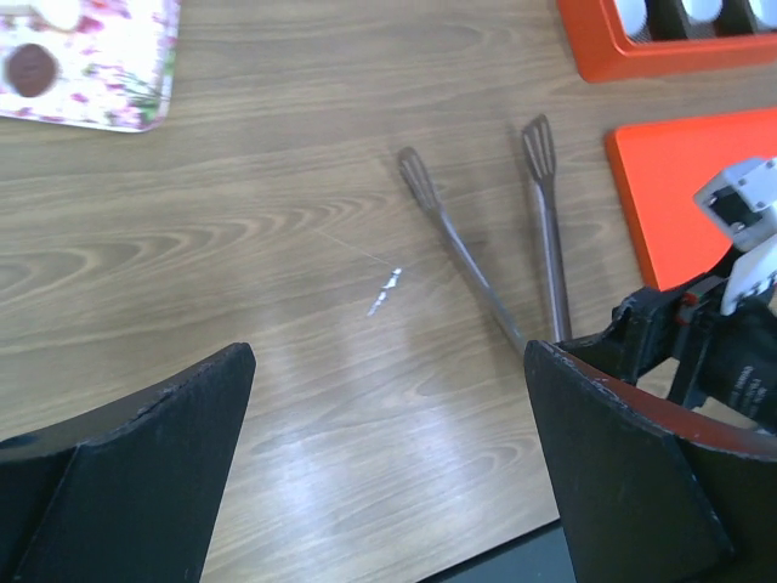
Only counting the approach direction, the floral tray seen at (114, 75) is forward of the fingertip plane by 0.26 m.
Moving straight along its axis, the tool tip reaches the level of the orange box seen at (608, 55) after 0.38 m.
The approach-axis offset between the TCP and the brown chocolate seen at (30, 67) is 0.25 m.
To line the gripper up with the orange box seen at (608, 55), it needs to move 0.21 m right.
